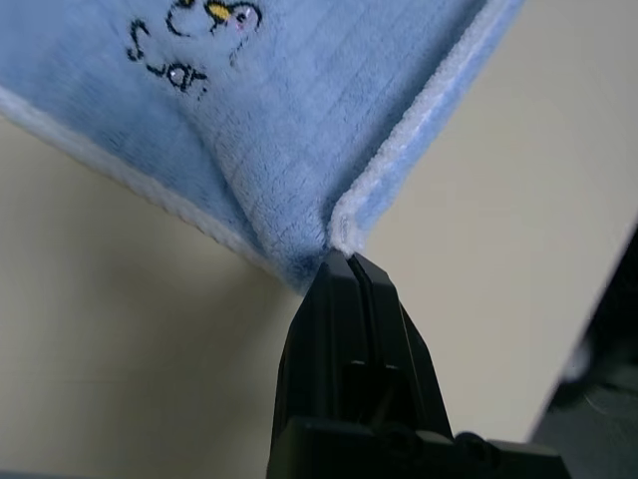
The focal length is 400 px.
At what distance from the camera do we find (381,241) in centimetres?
16.9

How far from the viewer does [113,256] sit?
5.32 inches

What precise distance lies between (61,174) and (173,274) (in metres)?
0.051

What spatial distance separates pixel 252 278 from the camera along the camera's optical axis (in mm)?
147

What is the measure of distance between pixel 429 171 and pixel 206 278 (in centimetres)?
10.6

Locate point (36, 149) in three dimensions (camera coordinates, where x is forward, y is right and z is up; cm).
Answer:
(13.2, -9.5, 3.1)

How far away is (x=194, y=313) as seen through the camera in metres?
0.141

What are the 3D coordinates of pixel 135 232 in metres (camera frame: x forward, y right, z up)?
(0.138, -0.065, 0.003)

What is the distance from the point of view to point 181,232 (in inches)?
5.49

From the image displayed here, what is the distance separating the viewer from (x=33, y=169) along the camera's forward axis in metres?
0.131

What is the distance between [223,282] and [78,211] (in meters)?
0.055

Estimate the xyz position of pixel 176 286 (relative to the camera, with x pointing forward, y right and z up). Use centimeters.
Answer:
(14.0, -5.1, -1.6)

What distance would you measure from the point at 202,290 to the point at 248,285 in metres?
0.016

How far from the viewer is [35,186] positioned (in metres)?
0.131

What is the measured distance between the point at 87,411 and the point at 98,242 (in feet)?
0.186

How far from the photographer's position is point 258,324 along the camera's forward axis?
0.481ft

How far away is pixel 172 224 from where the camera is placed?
5.44 inches
